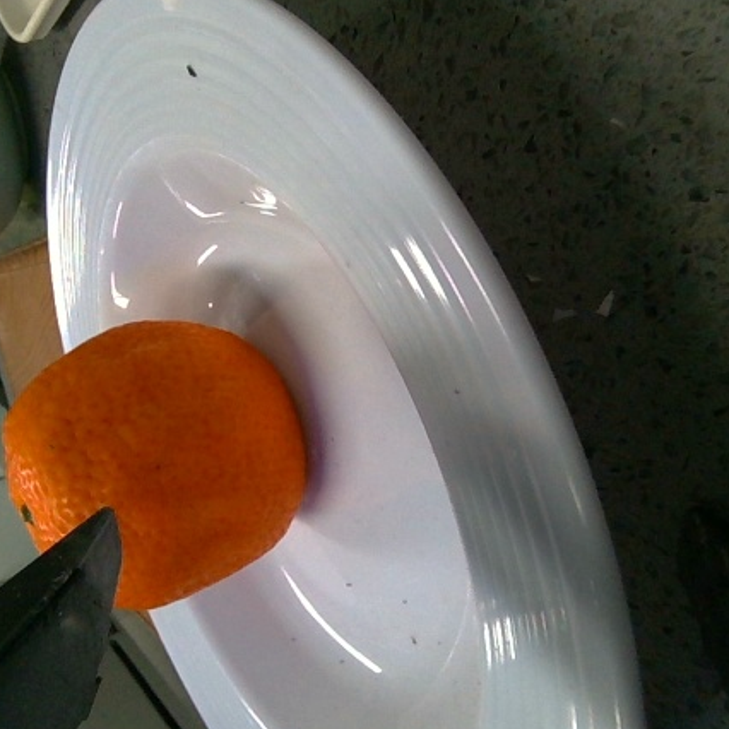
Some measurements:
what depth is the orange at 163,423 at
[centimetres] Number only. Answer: 15.5
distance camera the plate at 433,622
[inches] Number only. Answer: 6.2
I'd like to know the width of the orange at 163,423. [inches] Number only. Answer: 2.7
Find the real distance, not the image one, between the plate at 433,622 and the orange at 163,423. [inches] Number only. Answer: 3.1
